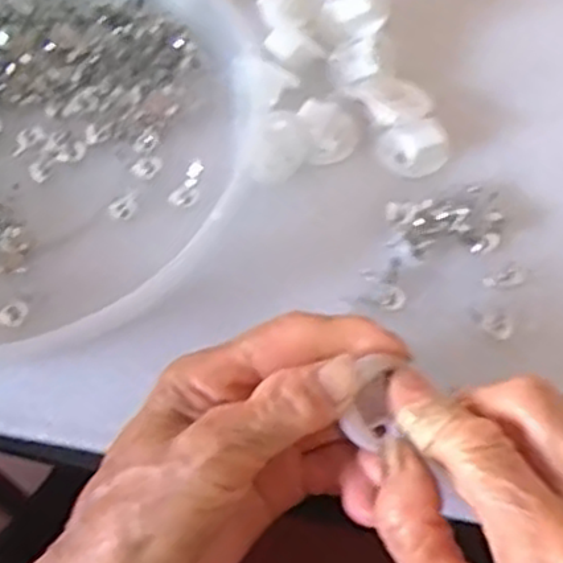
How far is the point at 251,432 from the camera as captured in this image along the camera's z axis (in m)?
0.28

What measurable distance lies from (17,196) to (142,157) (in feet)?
0.19

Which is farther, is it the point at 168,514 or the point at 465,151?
the point at 465,151

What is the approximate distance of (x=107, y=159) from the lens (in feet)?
1.29

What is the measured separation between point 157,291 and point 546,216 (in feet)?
0.56

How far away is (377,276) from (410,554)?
12.6cm

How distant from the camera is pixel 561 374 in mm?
351

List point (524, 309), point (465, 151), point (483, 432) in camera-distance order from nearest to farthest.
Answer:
point (483, 432), point (524, 309), point (465, 151)

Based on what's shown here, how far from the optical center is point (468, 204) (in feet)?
1.24

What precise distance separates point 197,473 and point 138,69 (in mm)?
217

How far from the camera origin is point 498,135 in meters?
0.40

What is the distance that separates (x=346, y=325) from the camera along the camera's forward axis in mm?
304

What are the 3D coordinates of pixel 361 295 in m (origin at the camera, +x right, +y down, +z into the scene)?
(0.033, 0.006, 0.362)

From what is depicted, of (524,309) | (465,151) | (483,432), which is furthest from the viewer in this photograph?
(465,151)

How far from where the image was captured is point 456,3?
1.420 feet

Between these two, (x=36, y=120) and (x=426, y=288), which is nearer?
(x=426, y=288)

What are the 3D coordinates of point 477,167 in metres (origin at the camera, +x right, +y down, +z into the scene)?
(0.087, -0.051, 0.390)

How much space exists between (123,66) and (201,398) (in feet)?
0.62

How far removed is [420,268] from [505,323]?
1.58 inches

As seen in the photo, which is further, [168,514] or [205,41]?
[205,41]

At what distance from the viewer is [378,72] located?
397 mm

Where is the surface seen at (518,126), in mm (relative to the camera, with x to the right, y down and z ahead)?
(108, -71, 402)

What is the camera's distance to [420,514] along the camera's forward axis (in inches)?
10.60
